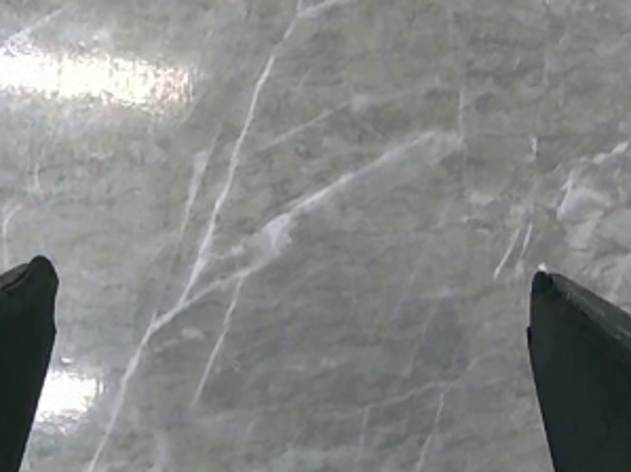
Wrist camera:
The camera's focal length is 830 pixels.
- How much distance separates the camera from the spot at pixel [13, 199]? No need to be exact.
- 34 cm
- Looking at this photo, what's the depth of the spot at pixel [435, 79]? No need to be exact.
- 36 cm
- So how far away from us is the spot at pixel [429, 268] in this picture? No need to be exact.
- 37 cm
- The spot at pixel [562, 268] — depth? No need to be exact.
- 37 cm
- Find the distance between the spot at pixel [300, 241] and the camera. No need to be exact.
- 36 cm
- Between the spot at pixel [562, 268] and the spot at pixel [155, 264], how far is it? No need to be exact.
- 18 cm
